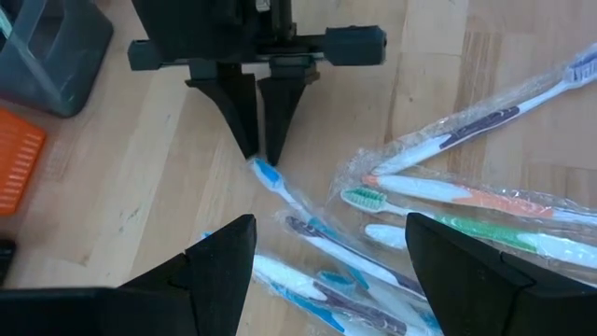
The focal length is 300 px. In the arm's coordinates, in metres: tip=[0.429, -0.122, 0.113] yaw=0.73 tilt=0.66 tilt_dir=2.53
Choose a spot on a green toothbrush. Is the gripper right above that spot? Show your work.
Green toothbrush: at (552, 246)
Spot straight below the gripper: (343, 242)
Offset right in the image ≈ 0.129 m
Offset up in the image ≈ -0.004 m
Image right, in the arm's axes = (cos(yaw), sin(yaw)) = (cos(0.73), sin(0.73)) = (0.745, 0.667)
Image up, in the arm's axes = (-sin(yaw), cos(yaw)) = (-0.667, 0.745)
Move = offset right * image right + offset up * image up = 0.129 * (0.745, 0.667) + (-0.004) * (-0.667, 0.745) = (0.099, 0.083) m
Goal = tip + move = (0.429, -0.122) + (0.099, 0.083) = (0.528, -0.039) m
Distance to move = sqrt(0.099^2 + 0.083^2) = 0.129 m
Lined up (within 0.02 m)? 0.129 >= 0.02, so no
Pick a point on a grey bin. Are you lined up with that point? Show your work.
Grey bin: at (52, 51)
Spot straight below the gripper: (343, 242)
Offset right in the image ≈ -0.252 m
Offset up in the image ≈ 0.168 m
Image right, in the arm's axes = (cos(yaw), sin(yaw)) = (cos(0.73), sin(0.73)) = (0.745, 0.667)
Image up, in the arm's axes = (-sin(yaw), cos(yaw)) = (-0.667, 0.745)
Move = offset right * image right + offset up * image up = -0.252 * (0.745, 0.667) + 0.168 * (-0.667, 0.745) = (-0.300, -0.043) m
Goal = tip + move = (0.429, -0.122) + (-0.300, -0.043) = (0.129, -0.165) m
Distance to move = sqrt((-0.300)^2 + (-0.043)^2) = 0.303 m
Lined up (within 0.02 m)? 0.303 >= 0.02, so no
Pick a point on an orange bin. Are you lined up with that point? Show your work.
Orange bin: at (21, 135)
Spot straight below the gripper: (343, 242)
Offset right in the image ≈ -0.305 m
Offset up in the image ≈ 0.104 m
Image right, in the arm's axes = (cos(yaw), sin(yaw)) = (cos(0.73), sin(0.73)) = (0.745, 0.667)
Image up, in the arm's axes = (-sin(yaw), cos(yaw)) = (-0.667, 0.745)
Move = offset right * image right + offset up * image up = -0.305 * (0.745, 0.667) + 0.104 * (-0.667, 0.745) = (-0.297, -0.126) m
Goal = tip + move = (0.429, -0.122) + (-0.297, -0.126) = (0.132, -0.248) m
Distance to move = sqrt((-0.297)^2 + (-0.126)^2) = 0.323 m
Lined up (within 0.02 m)? 0.323 >= 0.02, so no
